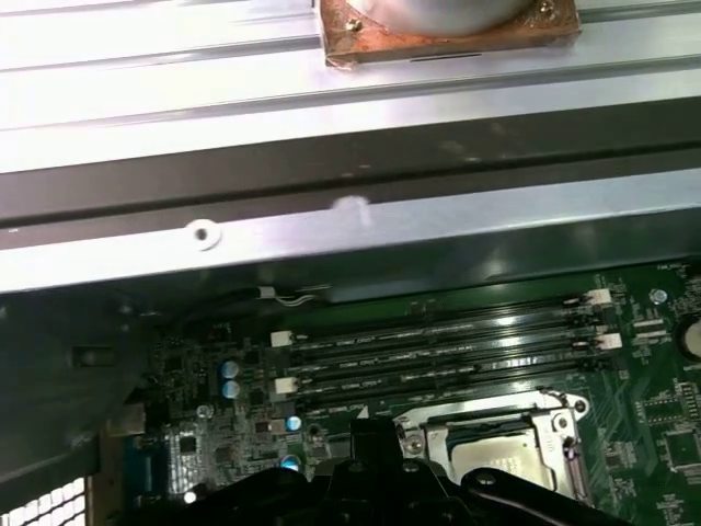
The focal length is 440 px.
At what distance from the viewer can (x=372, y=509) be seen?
92 millimetres

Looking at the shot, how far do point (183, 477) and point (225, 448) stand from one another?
2.2cm

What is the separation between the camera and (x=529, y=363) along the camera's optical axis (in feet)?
0.682

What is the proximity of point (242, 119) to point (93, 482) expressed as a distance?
19.3 cm

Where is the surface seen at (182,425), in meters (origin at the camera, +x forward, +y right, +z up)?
(0.202, -0.077, -0.074)

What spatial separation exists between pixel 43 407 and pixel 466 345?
16.7 cm

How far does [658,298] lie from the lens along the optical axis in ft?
0.707

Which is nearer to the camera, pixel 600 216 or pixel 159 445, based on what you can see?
pixel 600 216

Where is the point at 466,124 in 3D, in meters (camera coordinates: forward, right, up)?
(0.068, 0.019, 0.023)

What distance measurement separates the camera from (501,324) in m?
0.211

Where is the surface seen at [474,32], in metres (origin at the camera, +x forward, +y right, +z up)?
(0.258, 0.076, 0.141)

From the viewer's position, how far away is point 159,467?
195 mm

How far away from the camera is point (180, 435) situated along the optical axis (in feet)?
0.659

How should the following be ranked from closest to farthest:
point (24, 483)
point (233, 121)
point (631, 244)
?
point (24, 483)
point (631, 244)
point (233, 121)

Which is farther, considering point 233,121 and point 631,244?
point 233,121

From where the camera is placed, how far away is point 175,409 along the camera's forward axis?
0.203 metres

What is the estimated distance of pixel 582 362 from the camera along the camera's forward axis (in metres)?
0.207

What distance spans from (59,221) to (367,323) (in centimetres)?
15.8

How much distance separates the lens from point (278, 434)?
0.660 feet

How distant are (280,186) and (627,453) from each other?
22.0cm

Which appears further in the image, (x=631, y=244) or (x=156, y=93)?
(x=156, y=93)

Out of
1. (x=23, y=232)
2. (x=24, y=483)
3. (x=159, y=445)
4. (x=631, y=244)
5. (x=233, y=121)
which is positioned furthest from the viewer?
(x=233, y=121)

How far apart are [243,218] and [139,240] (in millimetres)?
16
